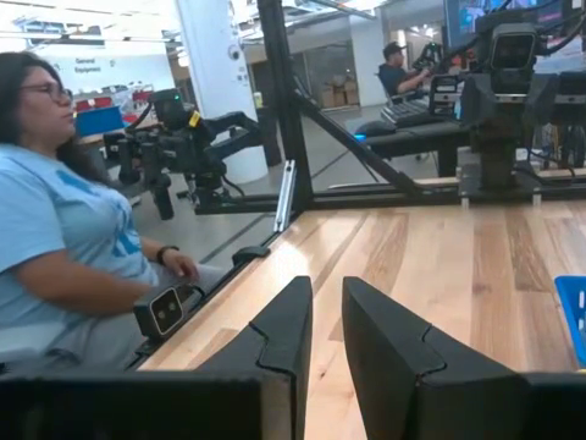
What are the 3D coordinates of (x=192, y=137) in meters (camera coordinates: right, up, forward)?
(-0.227, 0.186, 0.893)

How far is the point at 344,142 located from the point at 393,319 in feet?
2.281

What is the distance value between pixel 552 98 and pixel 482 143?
18.9cm

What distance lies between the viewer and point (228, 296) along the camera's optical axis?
1.765 ft

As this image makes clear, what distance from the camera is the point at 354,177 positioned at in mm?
880

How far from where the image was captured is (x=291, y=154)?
0.792 metres

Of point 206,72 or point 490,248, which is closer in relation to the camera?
point 490,248

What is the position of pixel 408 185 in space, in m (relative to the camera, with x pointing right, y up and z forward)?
(0.214, 0.065, 0.740)

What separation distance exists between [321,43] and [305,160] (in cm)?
336.5

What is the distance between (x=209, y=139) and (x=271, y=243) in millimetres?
355

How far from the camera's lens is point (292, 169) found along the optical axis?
0.790m

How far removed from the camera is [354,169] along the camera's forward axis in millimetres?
877

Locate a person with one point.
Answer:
(44, 234)

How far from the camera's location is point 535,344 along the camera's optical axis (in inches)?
13.86

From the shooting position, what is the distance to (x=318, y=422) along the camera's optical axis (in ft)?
1.029

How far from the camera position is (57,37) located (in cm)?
401.6

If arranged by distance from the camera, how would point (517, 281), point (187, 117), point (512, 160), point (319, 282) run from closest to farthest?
point (517, 281), point (319, 282), point (512, 160), point (187, 117)

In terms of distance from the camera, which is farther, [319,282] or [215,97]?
[215,97]
